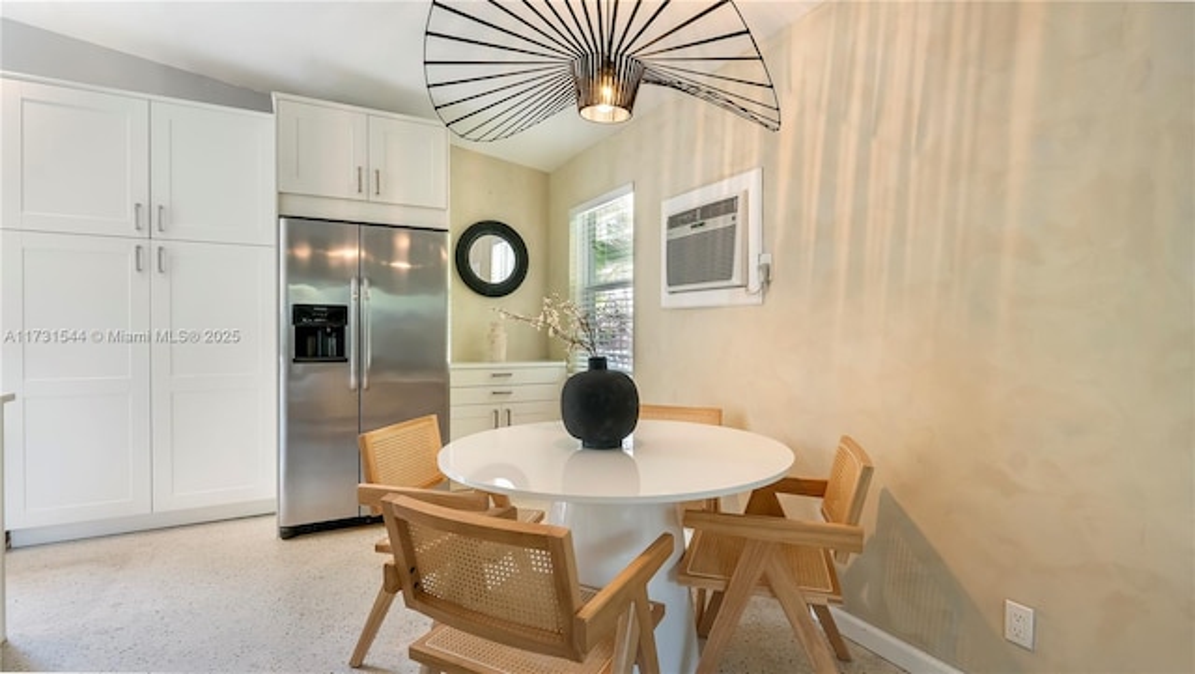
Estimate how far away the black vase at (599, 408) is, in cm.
171.2
